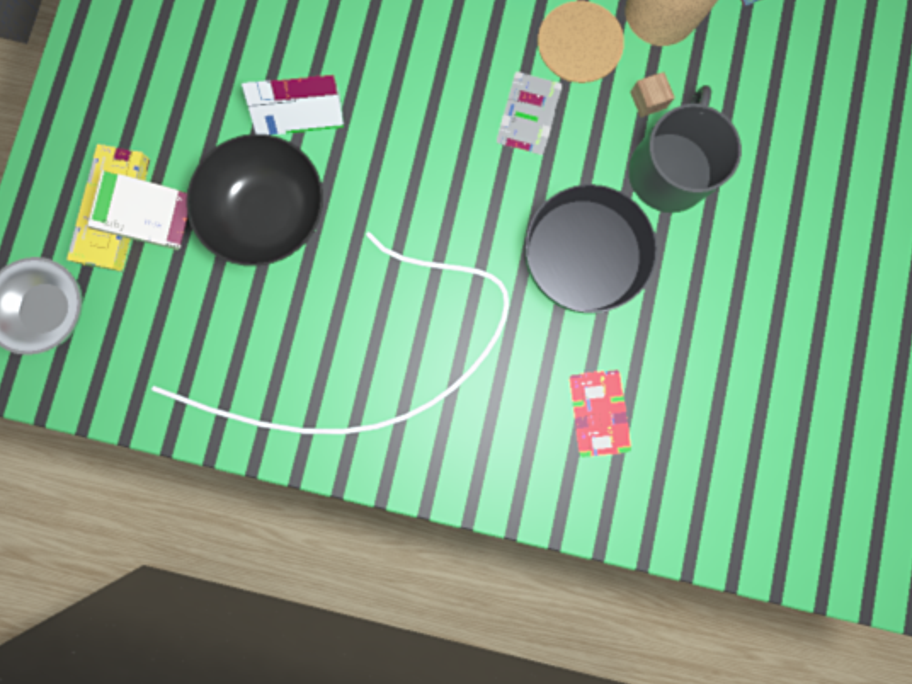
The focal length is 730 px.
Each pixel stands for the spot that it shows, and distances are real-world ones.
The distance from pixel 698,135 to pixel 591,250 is 0.169m.
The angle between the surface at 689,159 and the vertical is 90°.
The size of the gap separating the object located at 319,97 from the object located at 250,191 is 0.034m.
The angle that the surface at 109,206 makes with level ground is 24°.
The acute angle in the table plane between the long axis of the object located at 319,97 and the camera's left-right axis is 6°.
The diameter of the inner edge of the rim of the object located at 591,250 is 0.130m.
